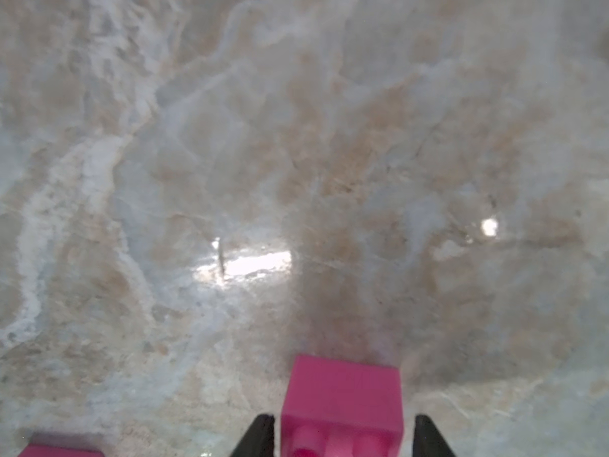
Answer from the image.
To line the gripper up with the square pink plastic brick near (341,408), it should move 3 millimetres left and 12 millimetres up.
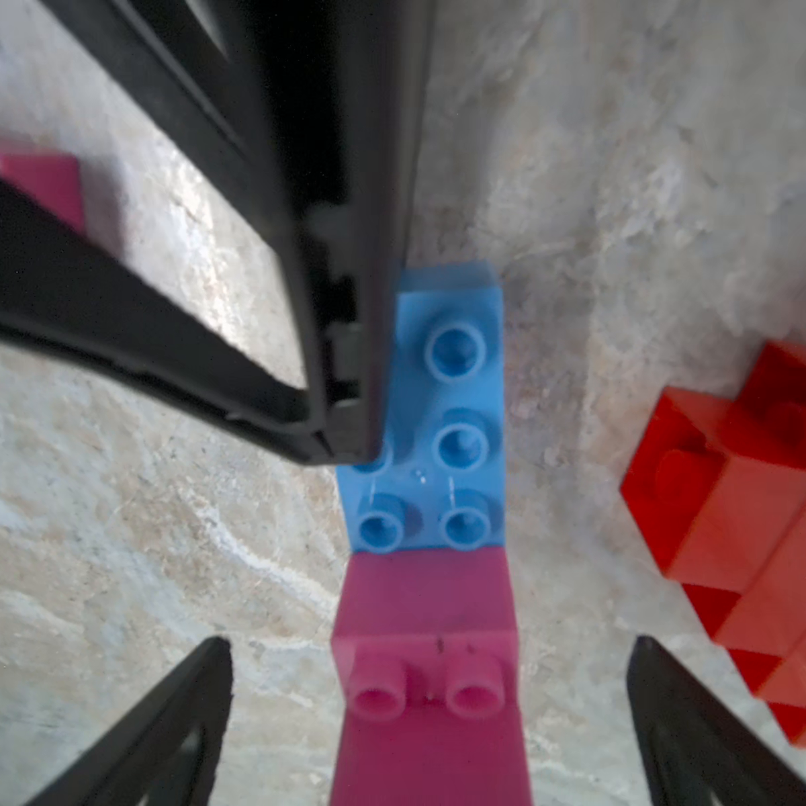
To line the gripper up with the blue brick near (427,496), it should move 3 millimetres left and 35 millimetres up.
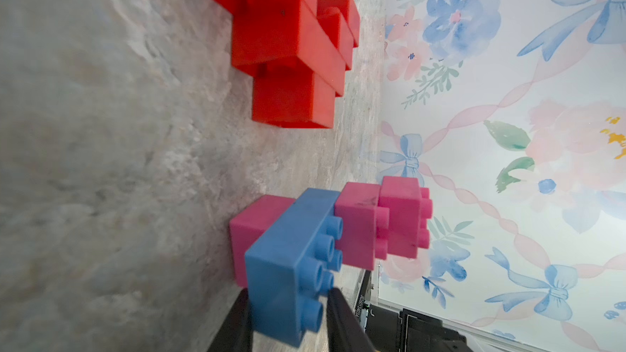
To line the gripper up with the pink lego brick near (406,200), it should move 55 millimetres right and 23 millimetres up.
